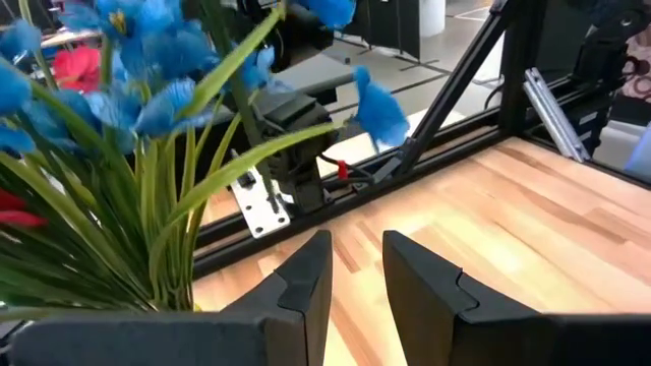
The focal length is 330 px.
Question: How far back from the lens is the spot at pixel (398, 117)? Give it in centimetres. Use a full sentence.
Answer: The distance between the lens and the spot at pixel (398, 117) is 12.2 cm.

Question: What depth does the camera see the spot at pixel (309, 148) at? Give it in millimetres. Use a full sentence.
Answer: The spot at pixel (309, 148) is at a depth of 369 mm.

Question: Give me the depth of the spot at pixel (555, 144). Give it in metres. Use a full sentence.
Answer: Along the camera's viewing axis, the spot at pixel (555, 144) is 0.487 m out.

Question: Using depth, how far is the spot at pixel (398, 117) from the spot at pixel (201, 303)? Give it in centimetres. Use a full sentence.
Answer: Between the spot at pixel (398, 117) and the spot at pixel (201, 303), the distance is 33.4 cm.

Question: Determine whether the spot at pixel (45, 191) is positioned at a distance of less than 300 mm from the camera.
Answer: Yes.

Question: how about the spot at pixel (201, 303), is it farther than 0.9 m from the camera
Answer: No.

